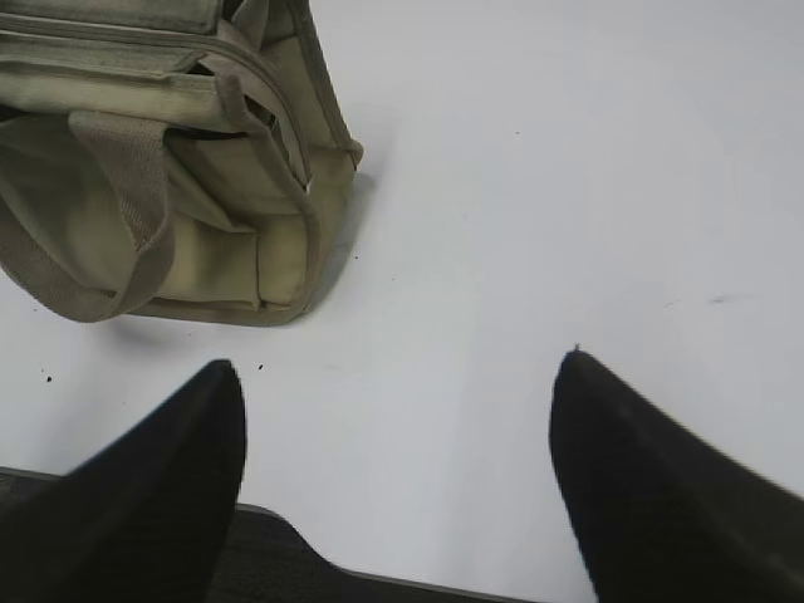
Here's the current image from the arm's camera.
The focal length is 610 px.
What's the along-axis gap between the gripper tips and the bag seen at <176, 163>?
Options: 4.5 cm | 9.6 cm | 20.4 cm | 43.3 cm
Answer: 20.4 cm
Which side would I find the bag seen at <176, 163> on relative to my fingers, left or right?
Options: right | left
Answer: left
